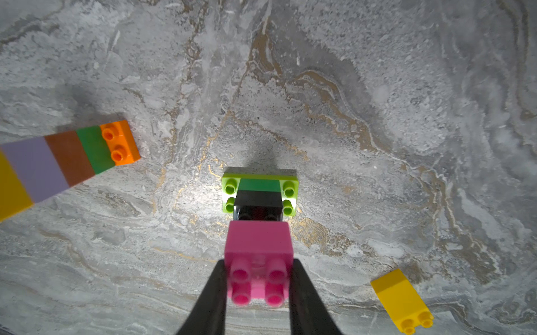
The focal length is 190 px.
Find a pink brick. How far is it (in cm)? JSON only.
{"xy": [258, 253], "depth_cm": 8.1}
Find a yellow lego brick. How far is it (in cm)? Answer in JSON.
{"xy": [407, 310], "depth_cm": 17.2}
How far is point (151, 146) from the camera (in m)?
0.159
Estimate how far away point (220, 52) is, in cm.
13.6
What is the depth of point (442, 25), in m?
0.127
